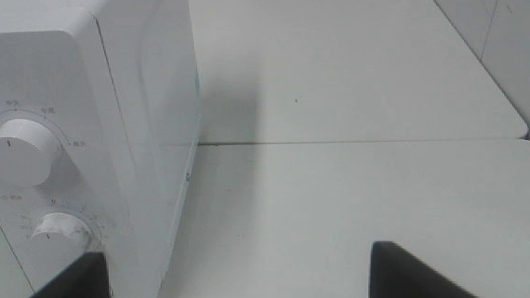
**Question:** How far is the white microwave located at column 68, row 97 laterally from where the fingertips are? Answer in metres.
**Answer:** 0.077 metres left

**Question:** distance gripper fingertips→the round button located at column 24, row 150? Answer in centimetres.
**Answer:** 15.0 centimetres

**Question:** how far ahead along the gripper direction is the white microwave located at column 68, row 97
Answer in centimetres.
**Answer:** 12.1 centimetres

